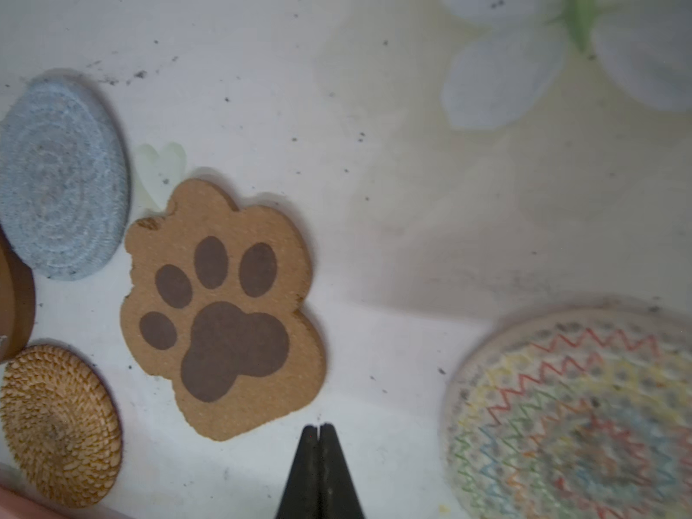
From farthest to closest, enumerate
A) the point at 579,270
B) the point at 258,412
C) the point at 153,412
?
1. the point at 153,412
2. the point at 258,412
3. the point at 579,270

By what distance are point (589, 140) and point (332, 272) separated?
0.10 m

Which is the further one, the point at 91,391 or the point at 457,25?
the point at 91,391

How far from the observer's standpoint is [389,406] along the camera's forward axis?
133 millimetres

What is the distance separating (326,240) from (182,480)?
0.16m

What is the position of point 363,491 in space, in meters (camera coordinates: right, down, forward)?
(0.008, 0.106, 0.139)

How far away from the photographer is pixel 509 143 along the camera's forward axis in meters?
0.12

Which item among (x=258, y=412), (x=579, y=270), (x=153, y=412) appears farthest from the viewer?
(x=153, y=412)

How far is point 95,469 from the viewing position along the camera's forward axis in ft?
0.55

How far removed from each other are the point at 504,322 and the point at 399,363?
0.148 feet

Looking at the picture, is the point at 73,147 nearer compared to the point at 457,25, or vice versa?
the point at 457,25

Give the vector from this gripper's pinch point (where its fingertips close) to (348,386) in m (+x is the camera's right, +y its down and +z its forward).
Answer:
(0.011, 0.001, 0.045)

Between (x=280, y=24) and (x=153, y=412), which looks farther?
(x=153, y=412)

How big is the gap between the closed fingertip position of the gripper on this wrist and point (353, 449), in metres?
0.06

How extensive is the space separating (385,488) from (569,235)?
0.13 meters

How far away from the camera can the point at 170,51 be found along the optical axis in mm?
144

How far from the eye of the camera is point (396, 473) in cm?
13.5

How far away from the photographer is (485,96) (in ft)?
0.40

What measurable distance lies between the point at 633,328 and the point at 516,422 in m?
0.05

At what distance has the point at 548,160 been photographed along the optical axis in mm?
119

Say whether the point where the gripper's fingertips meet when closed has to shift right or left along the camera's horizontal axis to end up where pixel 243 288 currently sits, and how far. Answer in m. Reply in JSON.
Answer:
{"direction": "left", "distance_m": 0.041}

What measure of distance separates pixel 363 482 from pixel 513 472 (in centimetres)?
6.5

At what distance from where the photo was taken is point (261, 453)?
0.15 meters

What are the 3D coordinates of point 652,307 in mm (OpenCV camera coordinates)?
(109, 16, 116)

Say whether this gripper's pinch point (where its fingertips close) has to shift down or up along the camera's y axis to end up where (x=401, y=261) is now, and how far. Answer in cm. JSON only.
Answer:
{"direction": "up", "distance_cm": 5.4}

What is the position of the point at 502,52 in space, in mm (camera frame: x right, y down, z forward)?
(57, -72, 119)

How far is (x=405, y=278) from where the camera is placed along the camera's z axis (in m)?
0.13
